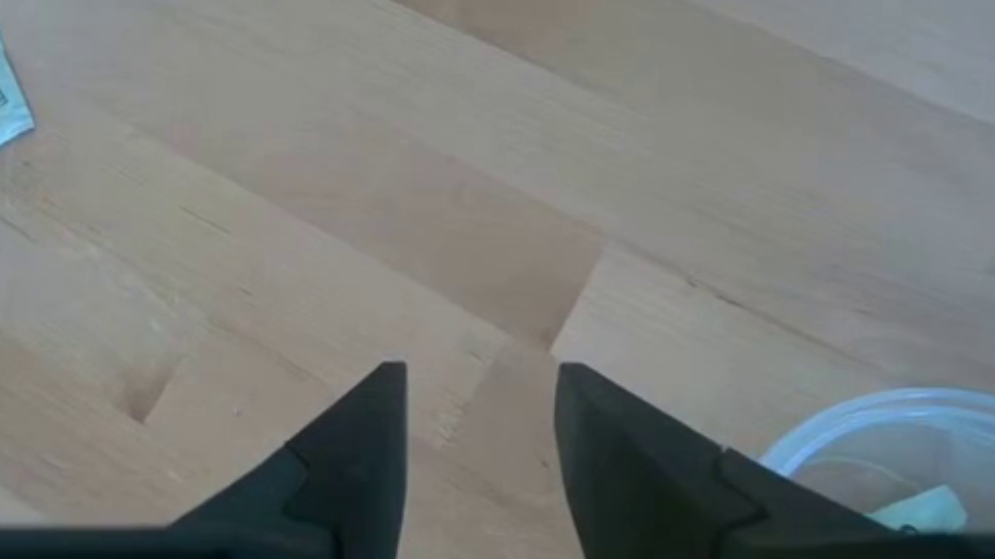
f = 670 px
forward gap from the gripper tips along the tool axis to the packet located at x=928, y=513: 7 cm
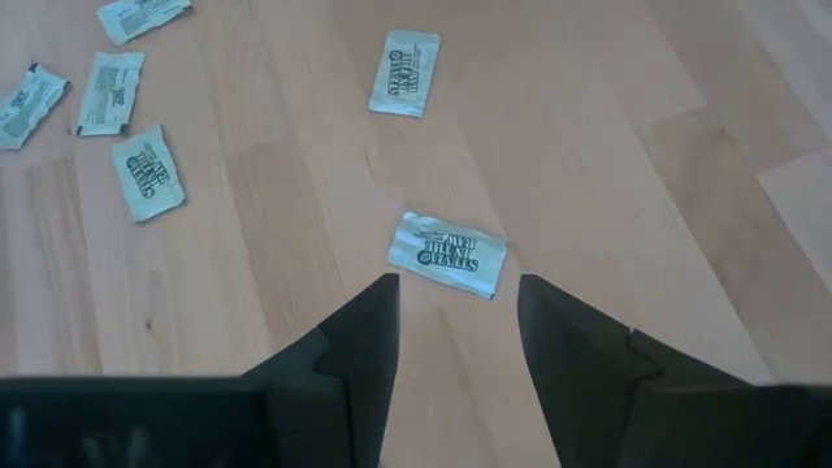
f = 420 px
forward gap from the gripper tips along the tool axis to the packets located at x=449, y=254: 12 cm
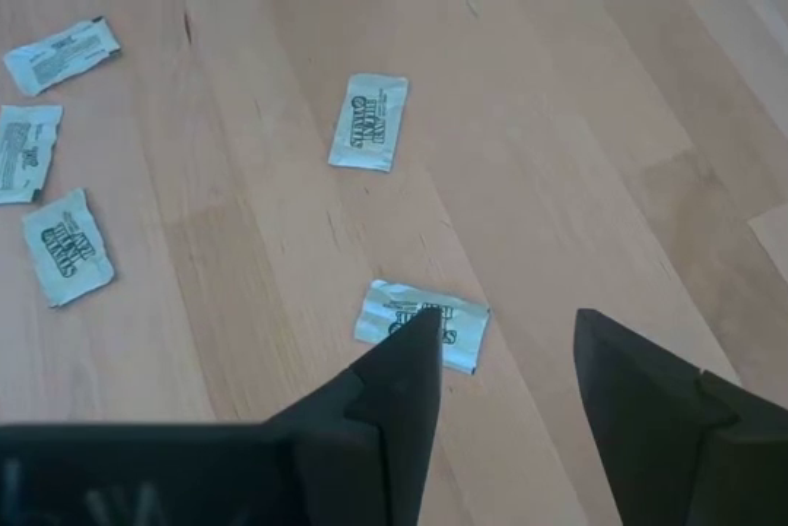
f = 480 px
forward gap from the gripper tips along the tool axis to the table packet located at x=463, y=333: 11 cm
